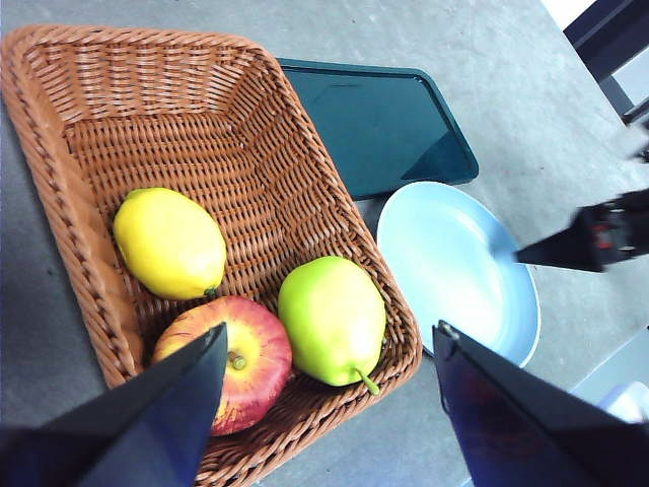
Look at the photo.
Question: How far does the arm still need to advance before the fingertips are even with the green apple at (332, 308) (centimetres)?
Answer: 13.1 cm

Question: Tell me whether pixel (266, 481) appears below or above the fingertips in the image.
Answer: below

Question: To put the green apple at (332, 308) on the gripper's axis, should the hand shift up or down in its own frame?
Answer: down

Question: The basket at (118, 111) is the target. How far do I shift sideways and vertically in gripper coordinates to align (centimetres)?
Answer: 16.0 cm to the left; 4.4 cm up

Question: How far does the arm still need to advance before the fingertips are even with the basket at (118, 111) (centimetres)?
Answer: 24.4 cm

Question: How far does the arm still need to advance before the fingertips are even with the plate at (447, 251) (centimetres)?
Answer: 32.5 cm

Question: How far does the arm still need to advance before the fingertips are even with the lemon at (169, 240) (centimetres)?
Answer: 13.8 cm

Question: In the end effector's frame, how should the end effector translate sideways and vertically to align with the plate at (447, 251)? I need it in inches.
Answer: 4.7 in to the right; 4.0 in down

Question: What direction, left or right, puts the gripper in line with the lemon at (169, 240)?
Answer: left

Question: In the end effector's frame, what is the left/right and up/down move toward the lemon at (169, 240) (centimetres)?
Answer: 9.5 cm to the left; 2.1 cm down

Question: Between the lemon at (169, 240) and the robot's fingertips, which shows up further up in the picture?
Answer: the lemon at (169, 240)

